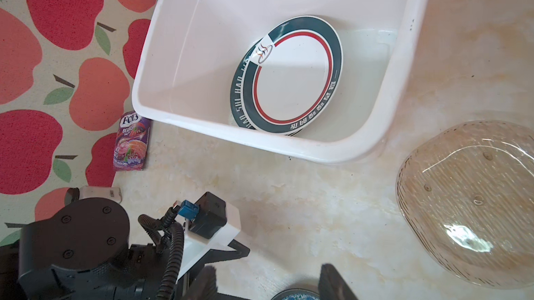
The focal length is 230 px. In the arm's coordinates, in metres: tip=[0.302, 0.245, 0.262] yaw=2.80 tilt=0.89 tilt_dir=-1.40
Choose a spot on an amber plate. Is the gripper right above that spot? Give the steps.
Amber plate: pixel (498, 205)
Going straight down, the gripper lands at: (364, 235)
Error right in the image ≈ 0.135 m
Error up in the image ≈ 0.030 m
Image right, in the arm's axes = (cos(yaw), sin(yaw)) = (cos(2.80), sin(2.80)) = (-0.942, 0.335)
Image up, in the arm's axes = (-sin(yaw), cos(yaw)) = (-0.335, -0.942)
Move = error right * image right + error up * image up = 0.135 * (-0.942, 0.335) + 0.030 * (-0.335, -0.942) = (-0.137, 0.017) m
New position = tip + move = (0.302, 0.245) + (-0.137, 0.017) = (0.165, 0.262) m
Length of the move = sqrt((-0.137)^2 + 0.017^2) = 0.138 m
Lined up (within 0.02 m)? 0.138 >= 0.02, so no
